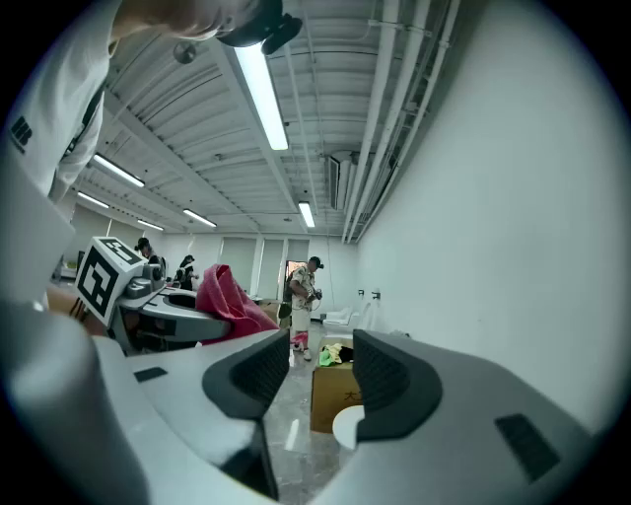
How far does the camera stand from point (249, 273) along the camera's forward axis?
434.9 cm

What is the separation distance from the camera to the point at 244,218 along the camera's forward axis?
389.4 cm

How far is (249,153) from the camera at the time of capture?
1.83 meters

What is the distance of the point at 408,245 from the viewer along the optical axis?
4.719ft

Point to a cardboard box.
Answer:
(331, 396)

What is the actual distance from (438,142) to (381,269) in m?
1.84

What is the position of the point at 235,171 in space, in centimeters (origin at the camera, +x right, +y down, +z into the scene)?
(-143.2, -146.6, 219.2)

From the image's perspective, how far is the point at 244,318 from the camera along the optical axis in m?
0.15

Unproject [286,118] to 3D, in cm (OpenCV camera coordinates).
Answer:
(-35.4, -154.6, 131.8)

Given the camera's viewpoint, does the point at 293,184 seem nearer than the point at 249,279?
Yes

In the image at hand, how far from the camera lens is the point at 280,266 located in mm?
4438

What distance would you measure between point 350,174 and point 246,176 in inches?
70.96

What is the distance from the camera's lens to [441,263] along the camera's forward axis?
903 mm

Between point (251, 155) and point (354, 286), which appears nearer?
point (251, 155)

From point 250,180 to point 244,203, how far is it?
3.312ft

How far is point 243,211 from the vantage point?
3680 mm

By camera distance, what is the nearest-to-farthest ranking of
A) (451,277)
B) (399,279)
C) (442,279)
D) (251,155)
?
(451,277)
(442,279)
(399,279)
(251,155)

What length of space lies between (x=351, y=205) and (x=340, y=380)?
243.5 centimetres
